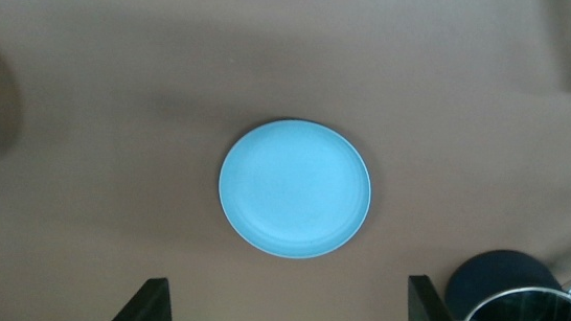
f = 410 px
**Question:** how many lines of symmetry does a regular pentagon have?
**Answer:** A regular pentagon has five lines of symmetry.

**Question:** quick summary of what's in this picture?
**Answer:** A round light blue plate sits on a plain beige-grey surface, with dark gripper tips at the bottom edge and part of a dark, round, open-topped object at the lower right.

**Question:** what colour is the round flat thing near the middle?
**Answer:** Light blue

**Question:** Along the gripper's forward direction, how far do the fingertips have left to the blue plate near column 293, row 187? (in cm)
**Answer:** roughly 38.7 centimetres

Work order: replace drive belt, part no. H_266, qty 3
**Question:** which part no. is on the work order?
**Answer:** H_266

